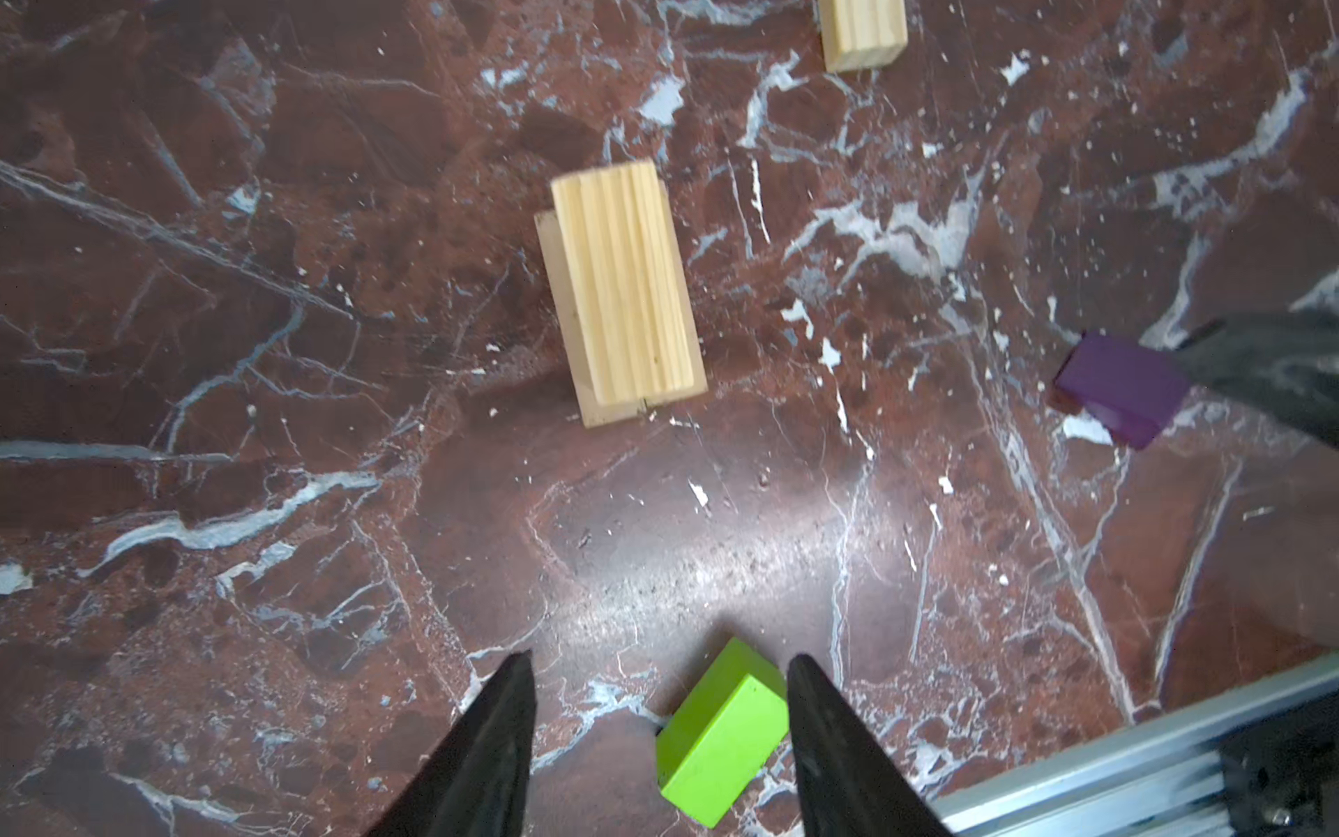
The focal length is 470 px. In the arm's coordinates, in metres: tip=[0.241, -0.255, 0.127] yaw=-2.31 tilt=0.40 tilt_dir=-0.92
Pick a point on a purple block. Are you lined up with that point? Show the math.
Purple block: pixel (1123, 379)
Spot straight below the gripper: (640, 517)
Gap right in the picture ≈ 0.216 m
Gap up in the picture ≈ 0.060 m
Picture right, in the arm's axes = (cos(yaw), sin(yaw)) = (cos(-2.31), sin(-2.31)) = (-0.674, -0.739)
Picture up, in the arm's axes = (-sin(yaw), cos(yaw)) = (0.739, -0.674)
Move = gap right × picture right + gap up × picture up = 0.216 × (-0.674, -0.739) + 0.060 × (0.739, -0.674) = (-0.101, -0.200) m
Goal = tip + move = (0.241, -0.255) + (-0.101, -0.200) = (0.140, -0.455) m
Distance to move = √((-0.101)² + (-0.200)²) = 0.224 m
Lined up (within 0.02 m)? 0.224 ≥ 0.02, so no
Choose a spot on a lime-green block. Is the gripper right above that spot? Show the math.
Lime-green block: pixel (722, 734)
Spot straight below the gripper: (640, 517)
Gap right in the picture ≈ 0.033 m
Gap up in the picture ≈ -0.078 m
Picture right, in the arm's axes = (cos(yaw), sin(yaw)) = (cos(-2.31), sin(-2.31)) = (-0.674, -0.739)
Picture up, in the arm's axes = (-sin(yaw), cos(yaw)) = (0.739, -0.674)
Move = gap right × picture right + gap up × picture up = 0.033 × (-0.674, -0.739) + (-0.078) × (0.739, -0.674) = (-0.080, 0.028) m
Goal = tip + move = (0.241, -0.255) + (-0.080, 0.028) = (0.161, -0.227) m
Distance to move = √((-0.080)² + 0.028²) = 0.085 m
Lined up (within 0.02 m)? 0.085 ≥ 0.02, so no
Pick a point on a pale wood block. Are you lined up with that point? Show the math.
Pale wood block: pixel (848, 30)
Spot straight below the gripper: (640, 517)
Gap right in the picture ≈ 0.082 m
Gap up in the picture ≈ 0.189 m
Picture right, in the arm's axes = (cos(yaw), sin(yaw)) = (cos(-2.31), sin(-2.31)) = (-0.674, -0.739)
Picture up, in the arm's axes = (-sin(yaw), cos(yaw)) = (0.739, -0.674)
Move = gap right × picture right + gap up × picture up = 0.082 × (-0.674, -0.739) + 0.189 × (0.739, -0.674) = (0.084, -0.188) m
Goal = tip + move = (0.241, -0.255) + (0.084, -0.188) = (0.325, -0.443) m
Distance to move = √(0.084² + (-0.188)²) = 0.206 m
Lined up (within 0.02 m)? 0.206 ≥ 0.02, so no
